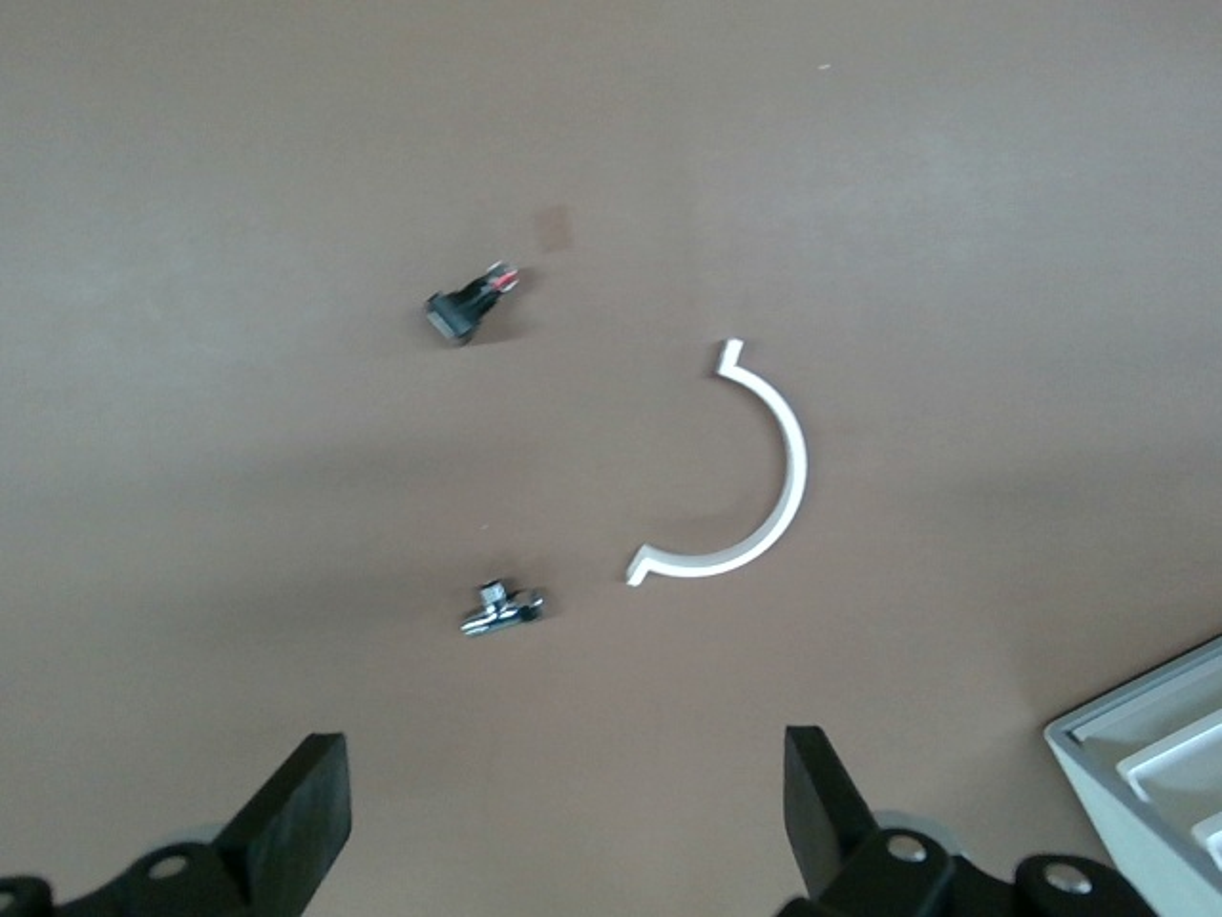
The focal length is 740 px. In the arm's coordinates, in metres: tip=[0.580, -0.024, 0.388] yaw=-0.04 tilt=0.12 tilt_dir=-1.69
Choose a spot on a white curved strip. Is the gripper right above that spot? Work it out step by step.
White curved strip: at (652, 558)
Spot straight below the gripper: (607, 443)
Offset right in the image ≈ 0.031 m
Offset up in the image ≈ -0.086 m
Image right, in the arm's axes = (cos(yaw), sin(yaw)) = (cos(-0.04), sin(-0.04)) = (0.999, -0.040)
Image up, in the arm's axes = (-sin(yaw), cos(yaw)) = (0.040, 0.999)
Move = offset right * image right + offset up * image up = 0.031 * (0.999, -0.040) + (-0.086) * (0.040, 0.999) = (0.028, -0.087) m
Goal = tip + move = (0.580, -0.024) + (0.028, -0.087) = (0.608, -0.111) m
Distance to move = sqrt(0.028^2 + (-0.087)^2) = 0.091 m
Lined up (within 0.02 m)? 0.091 >= 0.02, so no
